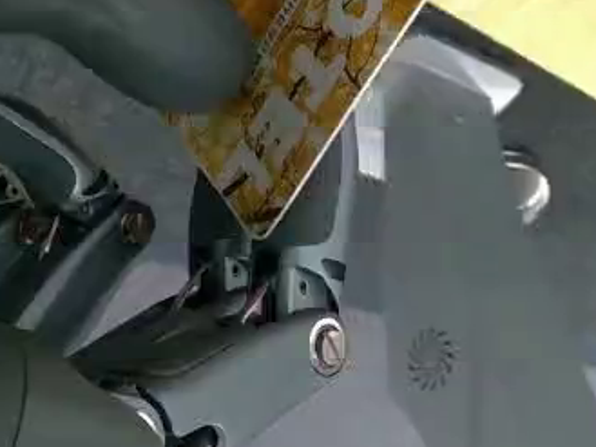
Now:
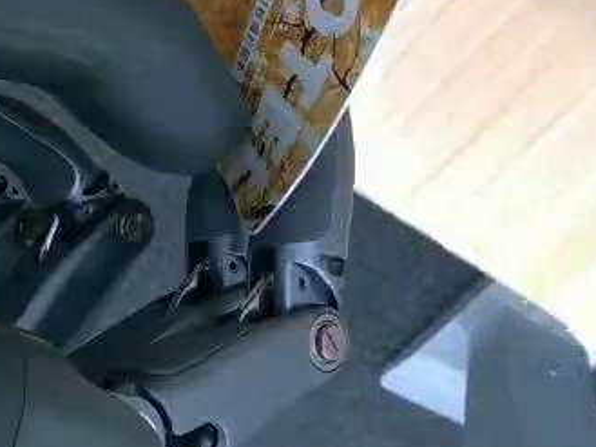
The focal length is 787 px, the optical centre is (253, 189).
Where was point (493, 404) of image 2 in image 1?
[409, 155]
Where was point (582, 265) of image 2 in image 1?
out of view
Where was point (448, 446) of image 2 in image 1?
[371, 202]
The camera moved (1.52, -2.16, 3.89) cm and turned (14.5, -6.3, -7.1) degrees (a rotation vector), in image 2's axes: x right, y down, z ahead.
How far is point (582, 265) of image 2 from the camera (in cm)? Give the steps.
Same point in image 1: out of view, so can't triangulate
Depth by eye ≈ 26.6 cm
